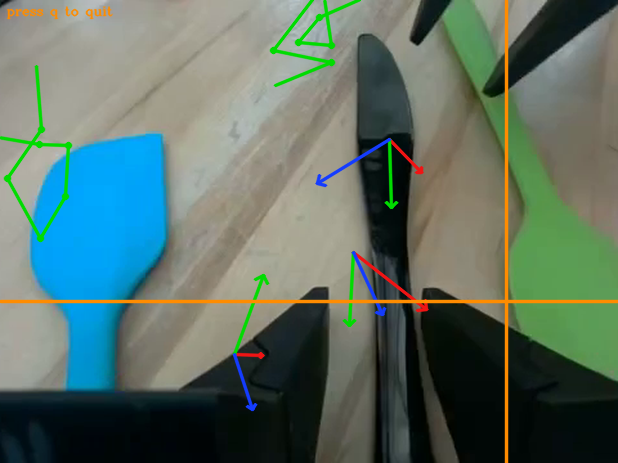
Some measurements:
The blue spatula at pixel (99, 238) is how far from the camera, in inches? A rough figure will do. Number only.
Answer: 5
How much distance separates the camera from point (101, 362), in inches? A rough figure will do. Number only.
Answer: 4
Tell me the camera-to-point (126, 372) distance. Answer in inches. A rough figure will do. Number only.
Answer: 4
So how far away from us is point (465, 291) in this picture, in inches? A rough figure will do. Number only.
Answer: 4
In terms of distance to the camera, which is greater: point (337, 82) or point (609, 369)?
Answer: point (337, 82)
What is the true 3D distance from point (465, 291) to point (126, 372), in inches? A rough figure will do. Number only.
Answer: 3
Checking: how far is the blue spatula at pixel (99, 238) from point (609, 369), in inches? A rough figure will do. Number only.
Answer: 5
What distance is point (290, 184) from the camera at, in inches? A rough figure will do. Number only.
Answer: 5
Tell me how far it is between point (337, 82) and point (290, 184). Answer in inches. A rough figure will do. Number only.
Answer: 2
